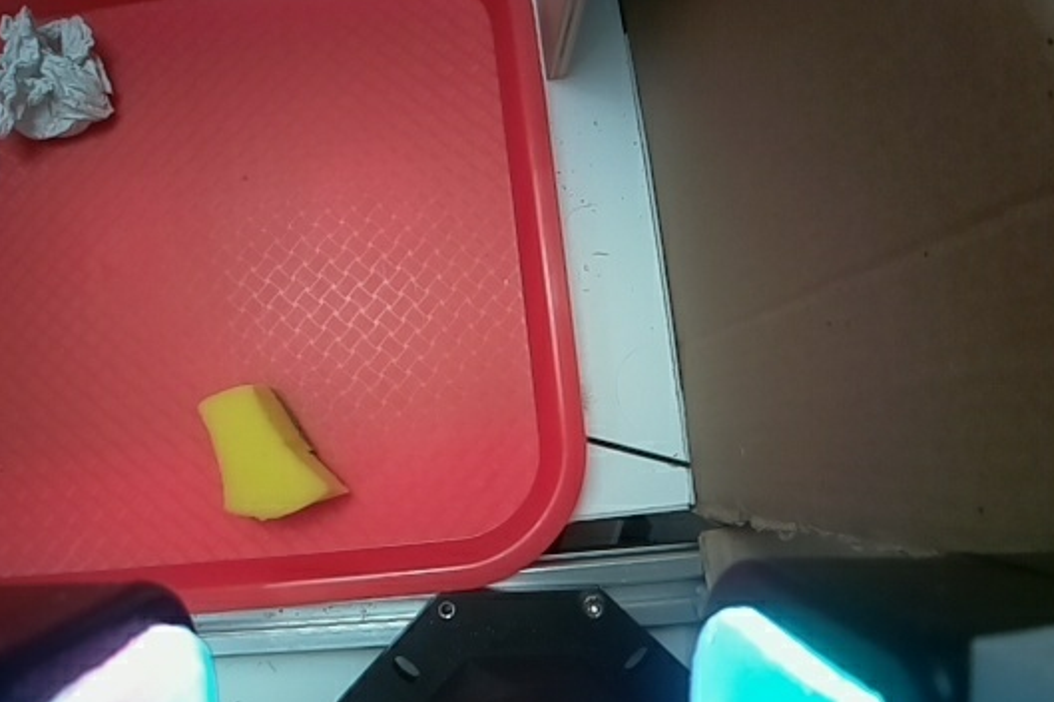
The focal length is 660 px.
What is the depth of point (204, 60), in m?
0.301
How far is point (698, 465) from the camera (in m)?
0.275
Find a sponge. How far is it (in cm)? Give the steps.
Pixel: (267, 455)
Endpoints: (242, 385), (292, 513)
Span in the image = √((292 - 242)² + (513 - 385)²) = 137 px
Actual span ≈ 5.4 cm
Depth = focal length × actual span / span in the image = 660 × 5.4 / 137 = 26.0 cm
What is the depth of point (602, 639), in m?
0.257
